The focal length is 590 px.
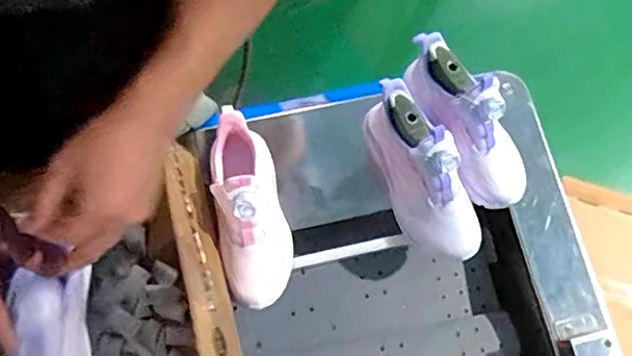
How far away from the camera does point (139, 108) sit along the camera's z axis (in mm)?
458

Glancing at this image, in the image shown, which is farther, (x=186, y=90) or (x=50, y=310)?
(x=50, y=310)

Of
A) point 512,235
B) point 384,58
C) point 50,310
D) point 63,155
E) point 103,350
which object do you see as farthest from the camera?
point 384,58

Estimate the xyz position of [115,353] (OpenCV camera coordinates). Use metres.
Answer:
(-0.228, 0.199, 0.672)

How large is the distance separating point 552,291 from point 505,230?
94 millimetres

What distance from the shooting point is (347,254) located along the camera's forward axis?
77.1 cm

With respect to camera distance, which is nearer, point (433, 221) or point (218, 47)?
point (218, 47)

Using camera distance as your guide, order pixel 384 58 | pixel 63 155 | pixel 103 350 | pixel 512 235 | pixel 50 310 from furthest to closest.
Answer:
pixel 384 58, pixel 512 235, pixel 103 350, pixel 50 310, pixel 63 155

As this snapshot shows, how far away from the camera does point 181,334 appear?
67.2 cm

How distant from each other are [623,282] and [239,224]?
117.1 centimetres

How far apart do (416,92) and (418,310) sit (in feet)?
0.940

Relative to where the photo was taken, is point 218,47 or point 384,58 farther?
point 384,58

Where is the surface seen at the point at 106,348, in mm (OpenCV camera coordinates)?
(-238, 193, 672)

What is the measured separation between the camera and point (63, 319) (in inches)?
23.54

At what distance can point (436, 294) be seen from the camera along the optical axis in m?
0.794

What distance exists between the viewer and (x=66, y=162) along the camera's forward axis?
1.485ft

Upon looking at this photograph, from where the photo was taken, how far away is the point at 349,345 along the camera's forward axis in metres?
0.762

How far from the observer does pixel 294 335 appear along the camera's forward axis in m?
0.776

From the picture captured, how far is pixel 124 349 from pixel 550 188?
0.568 meters

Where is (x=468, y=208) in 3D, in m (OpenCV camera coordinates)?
(0.187, 0.038, 0.725)

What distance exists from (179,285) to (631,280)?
3.940ft

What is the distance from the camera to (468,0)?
237.3cm

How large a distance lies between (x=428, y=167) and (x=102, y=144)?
36.0 cm
